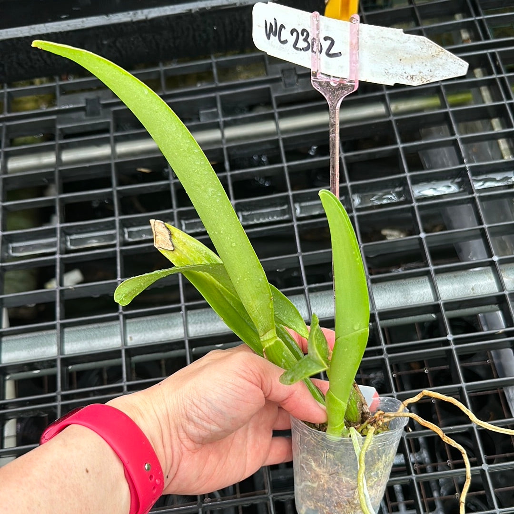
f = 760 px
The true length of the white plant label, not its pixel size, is 0.132 meters.
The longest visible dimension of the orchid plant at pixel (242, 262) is 0.285 meters.
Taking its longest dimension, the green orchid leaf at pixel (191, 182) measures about 0.206 meters.
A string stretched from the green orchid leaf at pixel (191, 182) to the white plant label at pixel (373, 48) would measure 0.143 meters.
